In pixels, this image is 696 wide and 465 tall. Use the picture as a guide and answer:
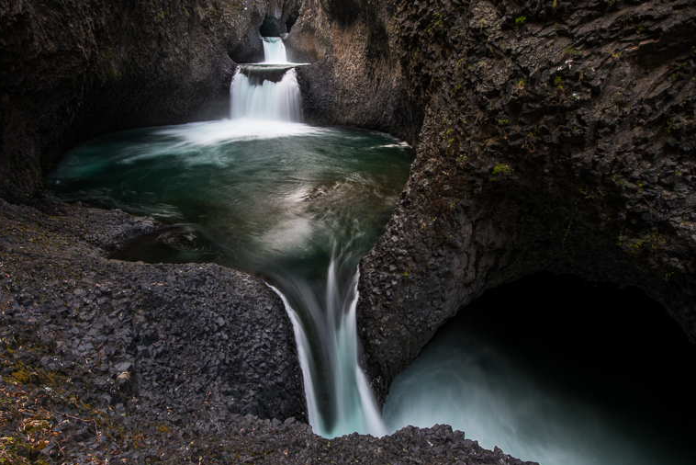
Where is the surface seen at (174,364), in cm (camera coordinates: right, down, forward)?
(-158, 119, 345)

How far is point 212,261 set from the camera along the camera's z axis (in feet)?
17.8

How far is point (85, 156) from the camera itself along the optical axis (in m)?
9.79

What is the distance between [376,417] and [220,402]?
2035 millimetres

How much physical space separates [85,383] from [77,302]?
89cm

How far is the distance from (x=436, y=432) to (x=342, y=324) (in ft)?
6.78

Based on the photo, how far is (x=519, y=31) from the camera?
12.9 ft

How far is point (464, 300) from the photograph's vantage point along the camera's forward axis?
17.1 feet

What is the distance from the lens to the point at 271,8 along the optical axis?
24.3m

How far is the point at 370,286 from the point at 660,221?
9.54 feet

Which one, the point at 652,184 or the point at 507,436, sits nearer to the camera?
the point at 652,184

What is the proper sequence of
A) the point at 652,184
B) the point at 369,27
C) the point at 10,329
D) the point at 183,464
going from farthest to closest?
the point at 369,27, the point at 652,184, the point at 10,329, the point at 183,464

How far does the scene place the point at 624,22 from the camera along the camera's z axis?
3344 millimetres

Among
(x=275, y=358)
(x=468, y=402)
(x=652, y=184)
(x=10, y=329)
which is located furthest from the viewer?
(x=468, y=402)

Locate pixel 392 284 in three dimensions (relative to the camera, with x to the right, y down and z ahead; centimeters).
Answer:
(53, 63, 476)

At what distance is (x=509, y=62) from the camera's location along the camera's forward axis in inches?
157

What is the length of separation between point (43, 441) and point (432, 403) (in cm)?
420

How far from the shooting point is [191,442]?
2616mm

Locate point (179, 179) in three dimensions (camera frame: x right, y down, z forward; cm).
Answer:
(-383, -119, 868)

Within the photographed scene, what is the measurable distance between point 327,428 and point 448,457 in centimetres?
186

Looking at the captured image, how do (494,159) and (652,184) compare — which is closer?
(652,184)

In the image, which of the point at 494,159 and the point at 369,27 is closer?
the point at 494,159

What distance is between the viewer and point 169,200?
7506 millimetres
